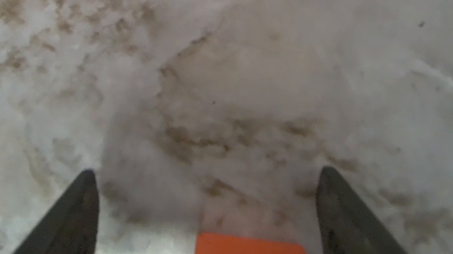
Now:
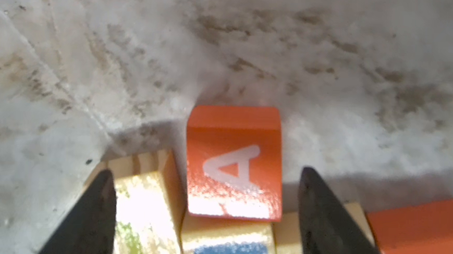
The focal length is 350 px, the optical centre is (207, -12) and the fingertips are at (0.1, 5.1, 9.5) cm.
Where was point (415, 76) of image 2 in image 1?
[425, 198]
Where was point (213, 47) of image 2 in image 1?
[184, 165]
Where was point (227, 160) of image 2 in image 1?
out of view
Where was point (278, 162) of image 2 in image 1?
out of view
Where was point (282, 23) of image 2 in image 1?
[267, 135]
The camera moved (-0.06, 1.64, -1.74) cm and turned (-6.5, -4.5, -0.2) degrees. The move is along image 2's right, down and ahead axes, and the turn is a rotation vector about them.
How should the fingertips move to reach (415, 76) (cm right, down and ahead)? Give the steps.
Match in image 1: (425, 198)
Lens distortion: small
With the camera's turn undone = (425, 198) rotated by (6.5, 4.5, 0.2) degrees = (450, 157)
Parallax in y = 157 - 76 = 81 px
Pixels from centre = 157 - (-12) = 169 px
Depth = (focal length * move down - pixels from centre * move ahead) / parallax = (350 * 1.64 - 169 * (-1.74)) / 81 = (574 - (-294.06)) / 81 = 868.06 / 81 = 10.7 cm
Right of the camera: about 6.4 cm
Down from the camera: about 2.5 cm
Offset = (right, down, depth) - fingertips = (6.4, 2.5, 10.7) - (0.1, 5.1, 9.5) = (6.3, -2.6, 1.2) cm
Would the fingertips close on that exact spot? no
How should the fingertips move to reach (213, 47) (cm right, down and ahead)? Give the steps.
Match in image 1: (184, 165)
Lens distortion: small
With the camera's turn undone = (184, 165) rotated by (6.5, 4.5, 0.2) degrees = (211, 117)
Parallax in y = 117 - 47 = 70 px
Pixels from centre = 117 - (-12) = 129 px
Depth = (focal length * move down - pixels from centre * move ahead) / parallax = (350 * 1.64 - 129 * (-1.74)) / 70 = (574 - (-224.46)) / 70 = 798.46 / 70 = 11.4 cm
Right of the camera = (x - centre x) * depth / focal length = (213 - 207) * 11.4 / 350 = 0.2 cm
Down from the camera = (y - centre y) * depth / focal length = (47 - (-12)) * 11.4 / 350 = 1.9 cm
Offset = (right, down, depth) - fingertips = (0.2, 1.9, 11.4) - (0.1, 5.1, 9.5) = (0.1, -3.2, 1.9) cm
Would the fingertips close on that exact spot? no
